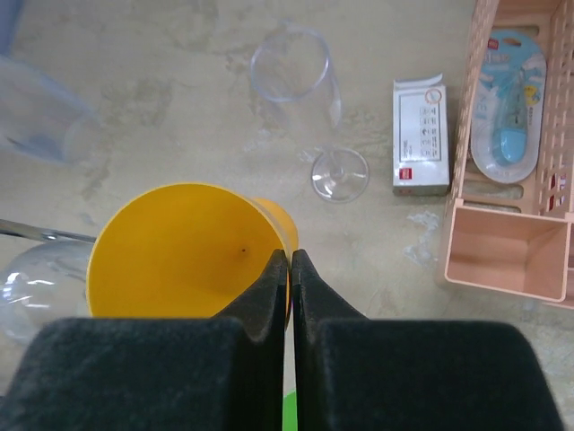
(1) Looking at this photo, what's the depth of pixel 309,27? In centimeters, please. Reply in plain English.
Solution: Pixel 309,27 appears at a camera distance of 48 centimeters.
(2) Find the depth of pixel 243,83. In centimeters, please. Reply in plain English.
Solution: Pixel 243,83 lies at roughly 49 centimeters from the camera.
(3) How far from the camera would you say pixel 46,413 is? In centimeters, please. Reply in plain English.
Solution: The depth of pixel 46,413 is 3 centimeters.
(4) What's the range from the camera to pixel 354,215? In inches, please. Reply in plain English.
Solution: Measured from the camera, pixel 354,215 is 16 inches away.
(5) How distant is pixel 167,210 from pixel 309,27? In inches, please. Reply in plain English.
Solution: The real-world distance between pixel 309,27 and pixel 167,210 is approximately 17 inches.
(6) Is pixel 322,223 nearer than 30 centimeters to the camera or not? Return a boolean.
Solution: false
